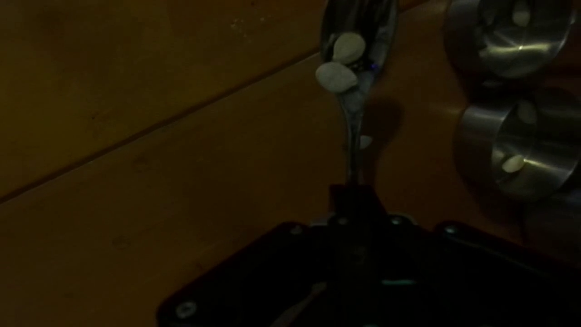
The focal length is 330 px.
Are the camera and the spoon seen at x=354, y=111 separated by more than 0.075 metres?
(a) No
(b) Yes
(b) Yes

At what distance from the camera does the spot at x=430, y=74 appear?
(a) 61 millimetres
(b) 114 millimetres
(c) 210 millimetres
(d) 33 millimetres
(c) 210 millimetres

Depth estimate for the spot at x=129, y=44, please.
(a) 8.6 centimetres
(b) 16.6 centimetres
(b) 16.6 centimetres

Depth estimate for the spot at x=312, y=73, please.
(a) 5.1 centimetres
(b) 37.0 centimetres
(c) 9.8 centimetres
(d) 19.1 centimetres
(d) 19.1 centimetres

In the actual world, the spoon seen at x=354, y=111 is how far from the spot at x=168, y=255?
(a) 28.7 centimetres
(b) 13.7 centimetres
(b) 13.7 centimetres

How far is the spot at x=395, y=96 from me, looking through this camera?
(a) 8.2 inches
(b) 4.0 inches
(a) 8.2 inches

